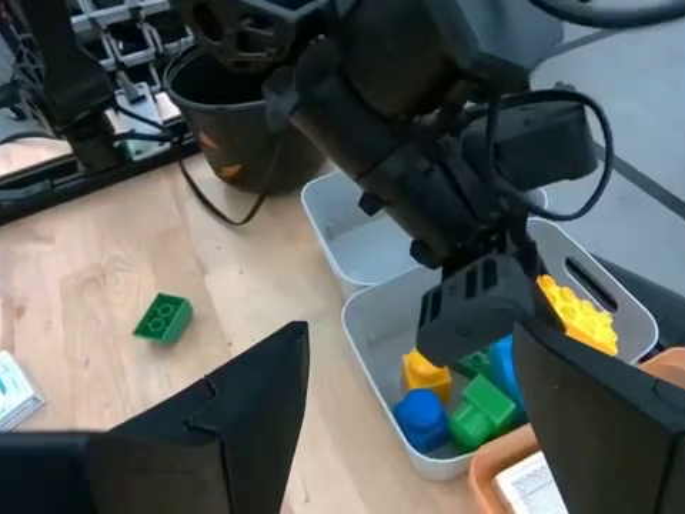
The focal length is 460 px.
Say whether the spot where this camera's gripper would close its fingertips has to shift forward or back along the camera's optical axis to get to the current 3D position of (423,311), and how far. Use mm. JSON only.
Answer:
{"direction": "forward", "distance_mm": 114}

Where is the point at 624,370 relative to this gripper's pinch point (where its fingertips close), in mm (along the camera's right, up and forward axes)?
(31, 0, -35)

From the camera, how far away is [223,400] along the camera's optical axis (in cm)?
6.7

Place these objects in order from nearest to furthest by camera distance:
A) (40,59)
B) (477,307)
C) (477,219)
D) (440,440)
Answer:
(477,307) < (477,219) < (440,440) < (40,59)

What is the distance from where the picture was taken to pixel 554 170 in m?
0.227

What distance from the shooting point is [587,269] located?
351 mm

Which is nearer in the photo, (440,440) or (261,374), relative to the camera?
(261,374)

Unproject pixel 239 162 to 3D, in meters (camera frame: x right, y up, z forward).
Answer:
(-0.109, 0.100, 0.494)

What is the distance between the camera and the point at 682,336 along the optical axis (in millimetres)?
742

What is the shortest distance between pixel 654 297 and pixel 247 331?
74.5 cm

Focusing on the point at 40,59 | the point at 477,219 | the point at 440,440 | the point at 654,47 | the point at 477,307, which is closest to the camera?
the point at 477,307

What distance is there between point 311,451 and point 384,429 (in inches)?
2.34

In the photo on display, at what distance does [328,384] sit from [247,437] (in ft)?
1.101

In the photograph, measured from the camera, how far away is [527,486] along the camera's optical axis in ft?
0.994

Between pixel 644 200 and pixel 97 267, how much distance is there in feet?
5.683

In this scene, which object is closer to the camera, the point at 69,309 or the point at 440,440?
the point at 440,440

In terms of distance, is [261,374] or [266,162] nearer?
[261,374]

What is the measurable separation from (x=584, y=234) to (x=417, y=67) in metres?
1.552

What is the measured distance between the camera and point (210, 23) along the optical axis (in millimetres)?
215

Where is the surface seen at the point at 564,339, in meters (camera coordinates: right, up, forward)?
(0.045, -0.017, 0.090)

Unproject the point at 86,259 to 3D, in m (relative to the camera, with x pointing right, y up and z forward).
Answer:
(-0.285, -0.003, 0.524)

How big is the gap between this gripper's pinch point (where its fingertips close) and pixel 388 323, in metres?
0.286

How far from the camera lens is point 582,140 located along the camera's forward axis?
21.6 centimetres

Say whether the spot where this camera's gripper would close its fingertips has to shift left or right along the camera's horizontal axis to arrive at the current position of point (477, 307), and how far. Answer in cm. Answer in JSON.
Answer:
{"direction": "right", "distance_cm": 4.1}

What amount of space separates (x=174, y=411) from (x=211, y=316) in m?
0.405

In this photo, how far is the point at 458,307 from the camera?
0.652 feet

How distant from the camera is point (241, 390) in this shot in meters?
0.070
